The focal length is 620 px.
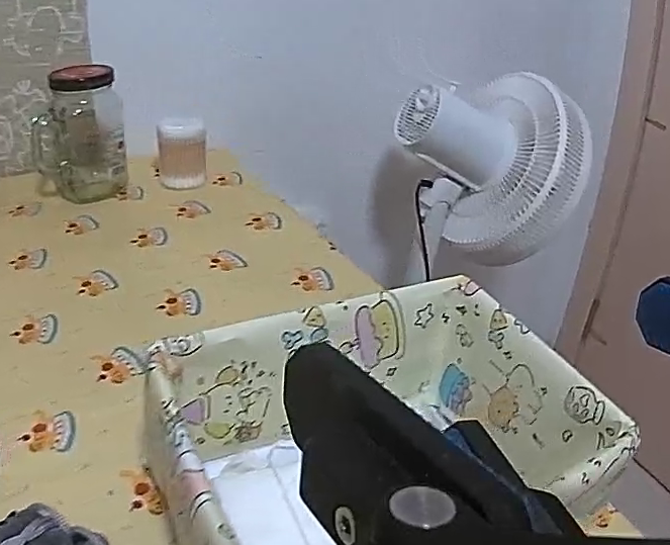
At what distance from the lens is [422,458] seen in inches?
2.96

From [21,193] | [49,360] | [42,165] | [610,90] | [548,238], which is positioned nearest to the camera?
[49,360]

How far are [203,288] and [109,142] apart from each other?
0.233 m

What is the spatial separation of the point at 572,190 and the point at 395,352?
0.539m

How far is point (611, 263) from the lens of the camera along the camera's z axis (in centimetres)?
133.4

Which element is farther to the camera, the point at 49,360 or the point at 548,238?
the point at 548,238

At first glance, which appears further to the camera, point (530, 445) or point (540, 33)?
point (540, 33)

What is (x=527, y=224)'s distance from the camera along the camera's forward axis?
2.648ft

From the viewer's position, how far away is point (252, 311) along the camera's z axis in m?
0.498

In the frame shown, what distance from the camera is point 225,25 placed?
0.759m

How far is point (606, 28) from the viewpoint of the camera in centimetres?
116.0

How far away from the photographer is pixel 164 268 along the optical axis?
1.771 feet

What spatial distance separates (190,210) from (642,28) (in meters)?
1.012

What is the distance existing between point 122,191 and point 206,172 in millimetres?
103

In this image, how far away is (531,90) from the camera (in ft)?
2.807

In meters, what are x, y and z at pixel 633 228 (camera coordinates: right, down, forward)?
(0.663, -0.089, 1.261)

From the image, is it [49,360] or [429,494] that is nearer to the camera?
[429,494]

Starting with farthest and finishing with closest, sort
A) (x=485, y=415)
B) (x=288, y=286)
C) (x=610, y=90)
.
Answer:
1. (x=610, y=90)
2. (x=288, y=286)
3. (x=485, y=415)

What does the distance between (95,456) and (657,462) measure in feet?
4.514

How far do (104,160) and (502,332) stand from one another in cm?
48.0

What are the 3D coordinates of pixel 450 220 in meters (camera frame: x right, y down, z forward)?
(0.171, -0.074, 0.908)

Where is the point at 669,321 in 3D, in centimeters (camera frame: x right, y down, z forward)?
(9.0, 1.3, 14.9)

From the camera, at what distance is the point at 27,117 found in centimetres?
67.4
